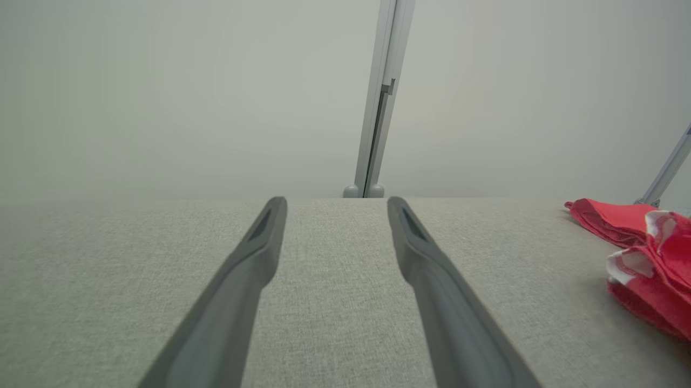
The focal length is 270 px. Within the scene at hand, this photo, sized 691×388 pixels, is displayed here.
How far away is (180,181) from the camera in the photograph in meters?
0.603

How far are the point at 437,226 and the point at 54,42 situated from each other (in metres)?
0.708

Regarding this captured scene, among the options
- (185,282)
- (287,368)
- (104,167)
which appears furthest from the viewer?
(104,167)

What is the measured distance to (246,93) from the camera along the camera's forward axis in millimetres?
540

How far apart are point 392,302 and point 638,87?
985 mm

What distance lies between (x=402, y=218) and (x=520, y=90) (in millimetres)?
733

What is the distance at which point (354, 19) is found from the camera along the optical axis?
51.1 cm

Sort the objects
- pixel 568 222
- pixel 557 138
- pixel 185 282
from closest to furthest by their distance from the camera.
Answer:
pixel 185 282, pixel 568 222, pixel 557 138

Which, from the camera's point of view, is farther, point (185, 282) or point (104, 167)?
point (104, 167)

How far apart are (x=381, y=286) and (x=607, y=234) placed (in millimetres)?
329

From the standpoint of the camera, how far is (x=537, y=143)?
28.65 inches

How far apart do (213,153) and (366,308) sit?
518 mm

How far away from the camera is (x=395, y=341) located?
0.591 ft

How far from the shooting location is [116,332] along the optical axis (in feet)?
0.551

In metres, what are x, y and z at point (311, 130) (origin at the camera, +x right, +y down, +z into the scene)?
(-0.074, -0.126, 0.600)

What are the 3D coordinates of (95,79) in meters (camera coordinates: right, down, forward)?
(-0.467, -0.202, 0.481)

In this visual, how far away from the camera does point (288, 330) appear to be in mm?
181

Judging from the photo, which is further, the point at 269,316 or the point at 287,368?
the point at 269,316

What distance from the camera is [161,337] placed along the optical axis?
0.168 metres

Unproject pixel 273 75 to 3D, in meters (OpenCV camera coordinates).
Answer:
(-0.142, -0.225, 0.534)

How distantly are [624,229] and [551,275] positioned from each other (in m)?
0.162

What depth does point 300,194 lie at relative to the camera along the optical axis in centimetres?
66.8
